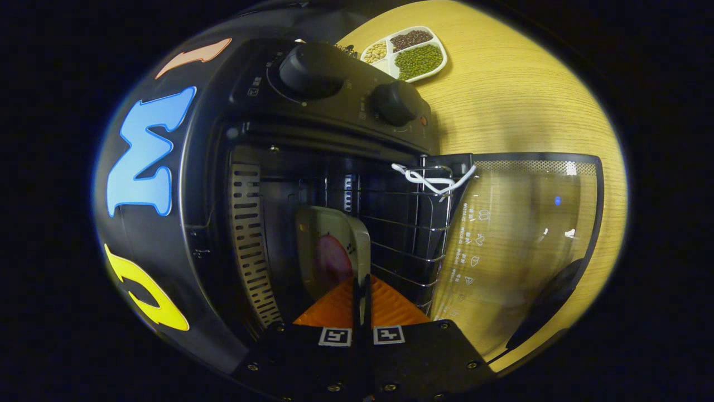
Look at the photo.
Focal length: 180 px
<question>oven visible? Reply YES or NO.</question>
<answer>YES</answer>
